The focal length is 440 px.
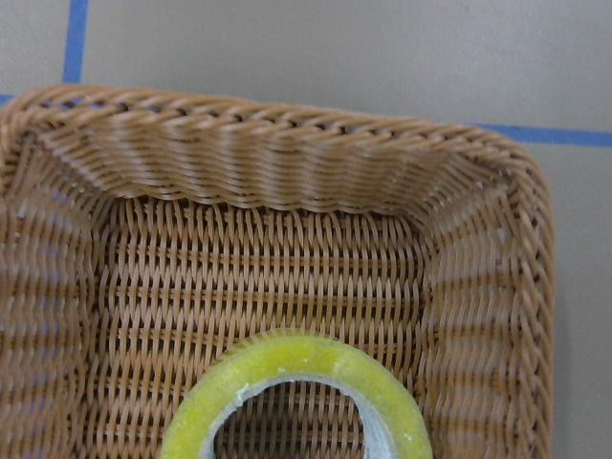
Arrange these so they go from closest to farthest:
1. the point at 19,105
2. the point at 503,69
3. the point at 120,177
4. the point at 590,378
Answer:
the point at 19,105 → the point at 120,177 → the point at 590,378 → the point at 503,69

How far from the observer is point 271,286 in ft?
0.78

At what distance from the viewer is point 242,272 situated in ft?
0.79

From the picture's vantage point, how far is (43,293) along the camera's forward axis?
0.20 m

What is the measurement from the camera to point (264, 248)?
240 mm

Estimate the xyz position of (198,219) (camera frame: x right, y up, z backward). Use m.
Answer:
(-0.058, 0.006, -0.241)

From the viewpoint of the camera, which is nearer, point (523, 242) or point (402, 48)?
point (523, 242)

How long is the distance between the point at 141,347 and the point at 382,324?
0.13m

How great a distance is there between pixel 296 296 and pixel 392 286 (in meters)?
0.05

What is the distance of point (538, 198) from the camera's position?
0.20 m

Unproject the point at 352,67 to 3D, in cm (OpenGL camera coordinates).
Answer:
(2.9, 10.3, -27.8)

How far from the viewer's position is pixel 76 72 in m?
0.26

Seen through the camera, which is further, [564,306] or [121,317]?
[564,306]

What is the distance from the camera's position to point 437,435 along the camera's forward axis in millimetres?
225

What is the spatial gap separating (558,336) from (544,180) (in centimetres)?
11.5

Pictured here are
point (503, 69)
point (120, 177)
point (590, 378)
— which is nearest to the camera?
point (120, 177)

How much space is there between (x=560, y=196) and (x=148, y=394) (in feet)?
0.88

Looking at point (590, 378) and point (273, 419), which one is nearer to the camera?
point (273, 419)

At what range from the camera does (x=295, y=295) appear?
0.24m

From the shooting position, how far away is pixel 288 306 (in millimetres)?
237

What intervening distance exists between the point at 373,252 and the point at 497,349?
78 mm

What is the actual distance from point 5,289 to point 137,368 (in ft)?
0.24

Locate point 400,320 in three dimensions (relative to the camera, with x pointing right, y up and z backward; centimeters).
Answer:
(5.1, -4.9, -24.3)
